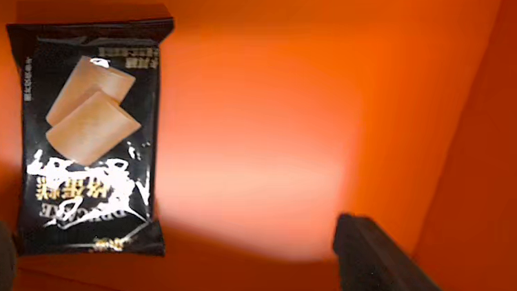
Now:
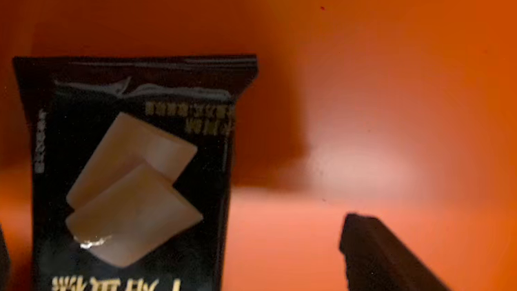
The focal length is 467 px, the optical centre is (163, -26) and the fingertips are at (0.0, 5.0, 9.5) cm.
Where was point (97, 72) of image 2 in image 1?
[65, 31]
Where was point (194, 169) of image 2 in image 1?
[133, 93]
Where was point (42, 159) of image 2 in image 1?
[29, 91]
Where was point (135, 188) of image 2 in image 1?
[94, 108]
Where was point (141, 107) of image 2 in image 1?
[96, 52]
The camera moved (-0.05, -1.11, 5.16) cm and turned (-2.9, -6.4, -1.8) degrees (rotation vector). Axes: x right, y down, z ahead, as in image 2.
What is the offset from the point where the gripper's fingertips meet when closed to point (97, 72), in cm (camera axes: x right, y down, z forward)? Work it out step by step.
In image 1: (65, 31)
Lens distortion: small
With the camera's turn undone = (65, 31) rotated by (2.9, 6.4, 1.8) degrees = (117, 4)
Shift in y = 4 - 72 = -68 px
Pixels from centre = 4 - (-26) = 30 px
Depth = (focal length · move down - pixels from centre · move ahead) / shift = (467 · (-1.11) - 30 · 5.16) / (-68) = (-518.37 - 154.8) / (-68) = -673.17 / (-68) = 9.9 cm
Right of the camera ≈ -1.4 cm
Down from the camera ≈ 1.9 cm
Offset = (right, down, depth) - fingertips = (-1.4, 1.9, 9.9) - (0.0, 5.0, 9.5) = (-1.4, -3.1, 0.4) cm
Between the fingers? no
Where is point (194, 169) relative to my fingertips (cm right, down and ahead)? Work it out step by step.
In image 1: (133, 93)
Lens distortion: small
With the camera's turn undone = (133, 93) rotated by (2.9, 6.4, 1.8) degrees = (182, 68)
Shift in y = 68 - 169 = -101 px
Pixels from centre = 68 - (-26) = 94 px
Depth = (focal length · move down - pixels from centre · move ahead) / shift = (467 · (-1.11) - 94 · 5.16) / (-101) = (-518.37 - 485.04) / (-101) = -1003.41 / (-101) = 9.9 cm
Right of the camera ≈ 0.6 cm
Down from the camera ≈ 3.9 cm
Offset = (right, down, depth) - fingertips = (0.6, 3.9, 9.9) - (0.0, 5.0, 9.5) = (0.6, -1.1, 0.4) cm
Between the fingers? maybe
